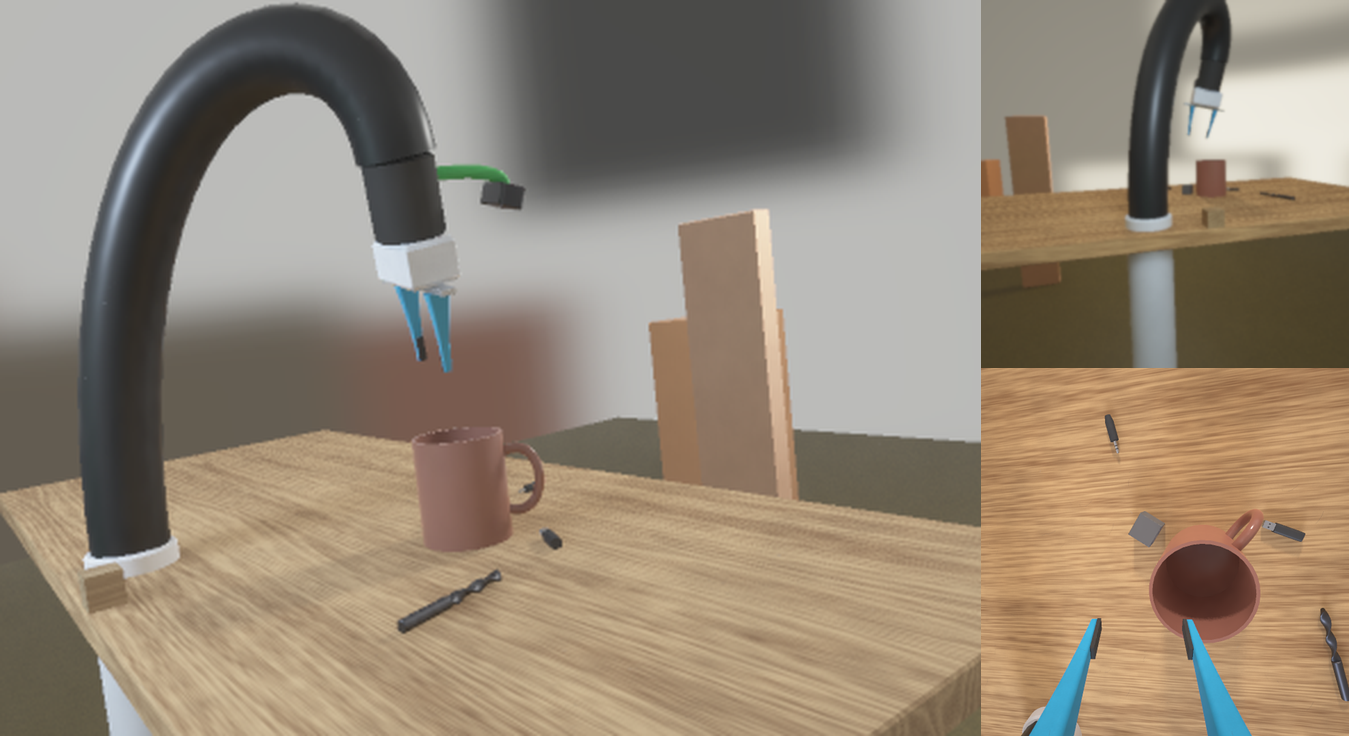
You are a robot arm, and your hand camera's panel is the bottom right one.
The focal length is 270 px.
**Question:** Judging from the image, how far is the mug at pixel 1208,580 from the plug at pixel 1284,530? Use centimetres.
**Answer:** approximately 9.7 cm

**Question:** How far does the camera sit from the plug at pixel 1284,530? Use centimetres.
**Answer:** approximately 30.0 cm

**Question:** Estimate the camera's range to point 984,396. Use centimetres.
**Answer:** approximately 31.7 cm

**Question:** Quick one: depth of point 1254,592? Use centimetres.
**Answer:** approximately 23.4 cm

